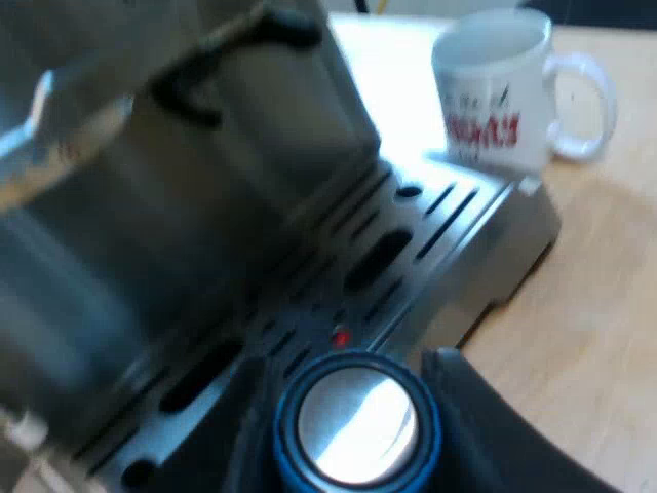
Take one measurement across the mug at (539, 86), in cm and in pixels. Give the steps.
True span ≈ 10.5 cm
Endpoints: (441, 104), (606, 75)
Span in pixels = √((606 − 441)² + (104 − 75)²) = 168 px
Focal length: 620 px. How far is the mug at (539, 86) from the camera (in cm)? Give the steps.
Depth = focal length × true span ÷ span in pixels = 620 × 10.5 ÷ 168 = 38.8 cm
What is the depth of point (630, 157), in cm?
43.7
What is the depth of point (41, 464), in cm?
31.3
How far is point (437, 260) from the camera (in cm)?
33.7
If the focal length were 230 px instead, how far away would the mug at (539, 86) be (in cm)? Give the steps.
Depth = focal length × true span ÷ span in pixels = 230 × 10.5 ÷ 168 = 14.4 cm
